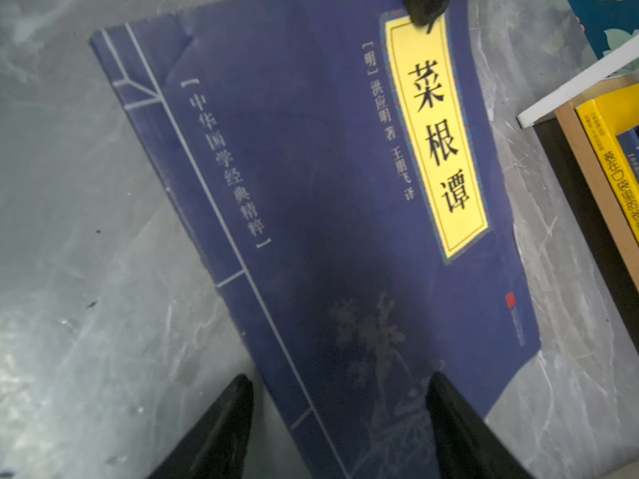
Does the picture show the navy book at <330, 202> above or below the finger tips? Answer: above
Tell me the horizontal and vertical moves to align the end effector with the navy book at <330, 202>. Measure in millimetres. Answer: left 1 mm / up 50 mm
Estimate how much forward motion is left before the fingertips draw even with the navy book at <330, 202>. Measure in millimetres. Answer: 33 mm
